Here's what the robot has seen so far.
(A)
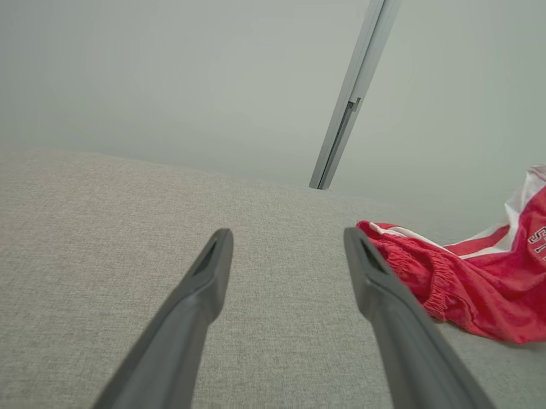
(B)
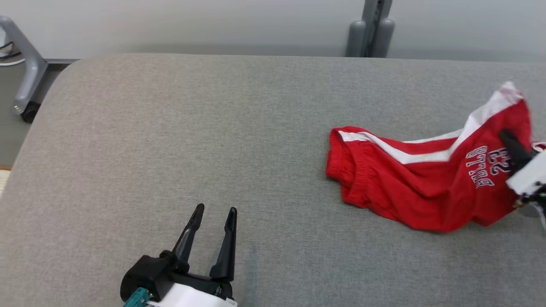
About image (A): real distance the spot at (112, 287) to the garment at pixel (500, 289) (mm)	358
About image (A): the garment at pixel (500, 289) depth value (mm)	261
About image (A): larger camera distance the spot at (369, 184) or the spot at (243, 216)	spot at (369, 184)
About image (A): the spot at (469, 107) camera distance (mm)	758
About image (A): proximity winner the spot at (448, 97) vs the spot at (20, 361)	spot at (20, 361)
